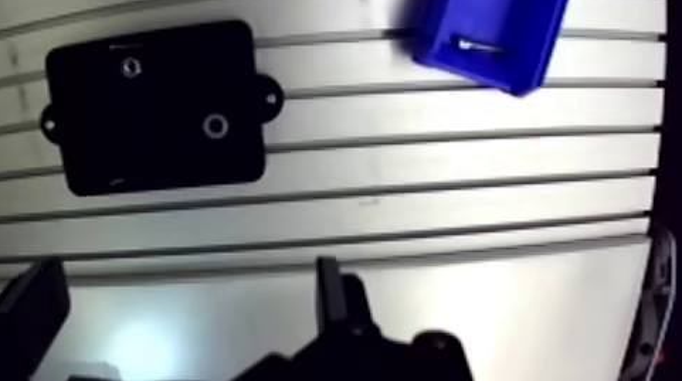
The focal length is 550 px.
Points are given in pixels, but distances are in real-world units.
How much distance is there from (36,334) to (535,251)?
0.522m

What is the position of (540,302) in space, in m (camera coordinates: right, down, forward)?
(0.228, 0.124, 0.578)

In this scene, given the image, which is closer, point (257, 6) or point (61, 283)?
point (61, 283)

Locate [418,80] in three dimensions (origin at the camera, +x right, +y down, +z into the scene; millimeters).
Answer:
(74, -103, 500)

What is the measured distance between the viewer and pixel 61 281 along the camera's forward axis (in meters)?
0.155

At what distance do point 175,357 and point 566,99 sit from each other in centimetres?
50.5

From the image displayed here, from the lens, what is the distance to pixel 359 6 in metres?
0.471

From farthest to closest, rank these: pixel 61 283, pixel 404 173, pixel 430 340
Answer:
pixel 404 173 → pixel 61 283 → pixel 430 340

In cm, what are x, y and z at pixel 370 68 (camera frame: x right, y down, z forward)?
(2.8, -11.2, 49.1)

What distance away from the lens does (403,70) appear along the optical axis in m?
0.493

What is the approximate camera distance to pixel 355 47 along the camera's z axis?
1.586ft

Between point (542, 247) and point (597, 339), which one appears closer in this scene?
point (542, 247)

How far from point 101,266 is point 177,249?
3.58 inches

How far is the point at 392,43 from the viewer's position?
485mm

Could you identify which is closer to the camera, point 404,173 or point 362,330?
point 362,330

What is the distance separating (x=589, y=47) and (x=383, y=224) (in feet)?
0.916

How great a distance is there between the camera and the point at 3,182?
0.502 m

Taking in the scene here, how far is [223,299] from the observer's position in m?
0.553

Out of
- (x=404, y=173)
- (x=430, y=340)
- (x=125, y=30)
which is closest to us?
(x=430, y=340)

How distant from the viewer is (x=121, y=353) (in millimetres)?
568

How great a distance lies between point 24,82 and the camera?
1.539ft

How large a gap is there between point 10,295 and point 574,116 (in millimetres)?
522

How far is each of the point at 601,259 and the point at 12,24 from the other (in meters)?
0.676
